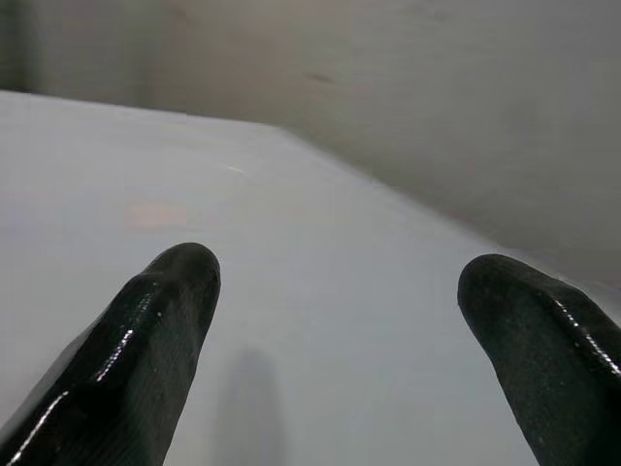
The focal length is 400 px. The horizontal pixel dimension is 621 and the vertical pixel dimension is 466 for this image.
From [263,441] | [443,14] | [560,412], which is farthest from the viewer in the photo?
[443,14]

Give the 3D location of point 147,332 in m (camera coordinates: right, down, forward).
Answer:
(-0.027, 0.016, 0.063)

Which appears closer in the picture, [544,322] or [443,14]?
[544,322]

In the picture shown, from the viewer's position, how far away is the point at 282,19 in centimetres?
99.1

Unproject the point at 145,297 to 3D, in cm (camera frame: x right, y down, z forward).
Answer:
(-3.0, 1.1, 6.9)

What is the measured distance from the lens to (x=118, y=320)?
63 mm

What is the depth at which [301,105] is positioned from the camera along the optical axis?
0.967 m

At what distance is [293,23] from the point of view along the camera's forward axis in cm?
96.6

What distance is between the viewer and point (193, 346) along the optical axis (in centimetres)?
8.4

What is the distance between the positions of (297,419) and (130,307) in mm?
128

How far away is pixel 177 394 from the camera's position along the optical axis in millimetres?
76

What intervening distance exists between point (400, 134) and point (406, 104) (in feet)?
0.209

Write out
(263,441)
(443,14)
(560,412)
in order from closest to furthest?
(560,412) → (263,441) → (443,14)

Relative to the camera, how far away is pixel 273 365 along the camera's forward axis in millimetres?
197

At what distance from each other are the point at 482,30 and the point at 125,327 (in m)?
0.956

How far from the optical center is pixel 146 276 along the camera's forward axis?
2.94 inches

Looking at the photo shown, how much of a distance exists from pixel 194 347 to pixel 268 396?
10.6cm

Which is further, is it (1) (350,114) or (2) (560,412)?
(1) (350,114)

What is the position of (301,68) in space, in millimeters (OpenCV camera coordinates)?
(-33, -411, 958)

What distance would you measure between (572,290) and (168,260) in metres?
0.082

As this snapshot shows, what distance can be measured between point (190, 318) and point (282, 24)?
3.508 ft

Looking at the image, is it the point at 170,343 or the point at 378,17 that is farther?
the point at 378,17

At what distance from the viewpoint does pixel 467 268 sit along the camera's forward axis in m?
0.099
